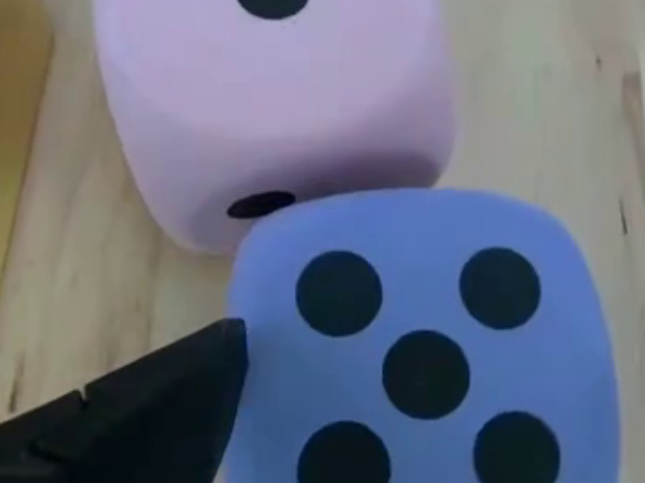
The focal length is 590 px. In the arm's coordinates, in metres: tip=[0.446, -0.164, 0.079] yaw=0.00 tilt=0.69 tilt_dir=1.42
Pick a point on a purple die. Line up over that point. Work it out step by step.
Purple die: pixel (419, 373)
Where the gripper would land: (449, 346)
Gap right in the picture ≈ -0.006 m
Gap up in the picture ≈ -0.005 m
Picture right, in the arm's axes = (cos(yaw), sin(yaw)) = (cos(0.00), sin(0.00)) = (1.000, 0.000)
Picture up, in the arm's axes = (-sin(yaw), cos(yaw)) = (0.000, 1.000)
Move = gap right · picture right + gap up · picture up = -0.006 · (1.000, 0.000) + (-0.005) · (0.000, 1.000) = (-0.006, -0.005) m
Goal = tip + move = (0.446, -0.164) + (-0.006, -0.005) = (0.440, -0.169) m
Distance to move = √((-0.006)² + (-0.005)²) = 0.008 m
Already lined up (within 0.02 m)? 0.008 < 0.02, so yes
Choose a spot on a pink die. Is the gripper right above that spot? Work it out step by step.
Pink die: pixel (270, 69)
Where the gripper would land: (449, 346)
Gap right in the picture ≈ -0.039 m
Gap up in the picture ≈ 0.059 m
Picture right, in the arm's axes = (cos(yaw), sin(yaw)) = (cos(0.00), sin(0.00)) = (1.000, 0.000)
Picture up, in the arm's axes = (-sin(yaw), cos(yaw)) = (0.000, 1.000)
Move = gap right · picture right + gap up · picture up = -0.039 · (1.000, 0.000) + 0.059 · (0.000, 1.000) = (-0.039, 0.059) m
Goal = tip + move = (0.446, -0.164) + (-0.039, 0.059) = (0.407, -0.105) m
Distance to move = √((-0.039)² + 0.059²) = 0.071 m
Lined up (within 0.02 m)? 0.071 ≥ 0.02, so no
